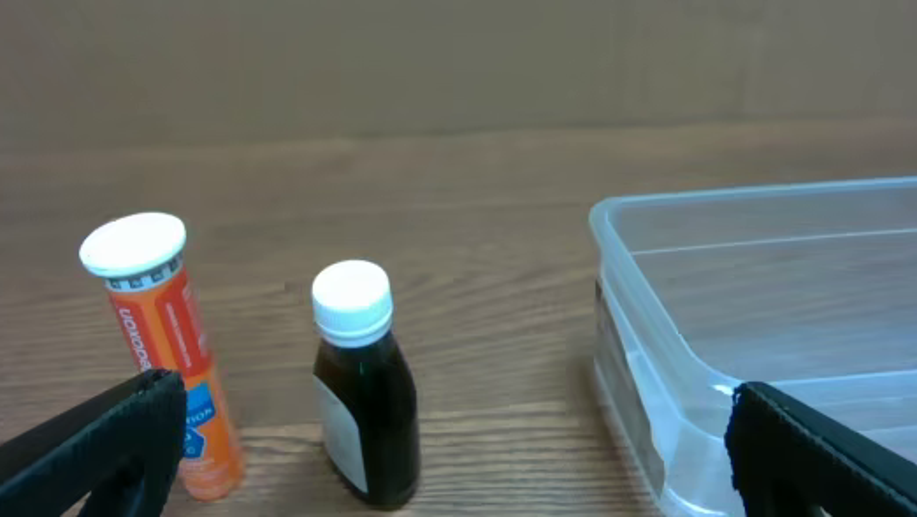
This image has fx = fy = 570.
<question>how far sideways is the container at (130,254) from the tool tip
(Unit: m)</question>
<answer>Left 0.110 m</answer>
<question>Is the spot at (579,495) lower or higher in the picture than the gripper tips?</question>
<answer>Lower</answer>
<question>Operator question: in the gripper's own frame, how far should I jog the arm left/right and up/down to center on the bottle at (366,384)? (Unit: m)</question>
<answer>Left 0.034 m, down 0.088 m</answer>
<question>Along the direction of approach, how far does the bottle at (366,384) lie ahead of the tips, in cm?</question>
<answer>9.6 cm</answer>
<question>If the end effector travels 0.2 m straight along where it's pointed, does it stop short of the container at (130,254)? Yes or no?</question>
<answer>No</answer>
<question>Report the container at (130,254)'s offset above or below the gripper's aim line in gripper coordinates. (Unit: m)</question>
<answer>Down 0.029 m</answer>
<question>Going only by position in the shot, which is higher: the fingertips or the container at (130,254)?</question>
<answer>The container at (130,254)</answer>
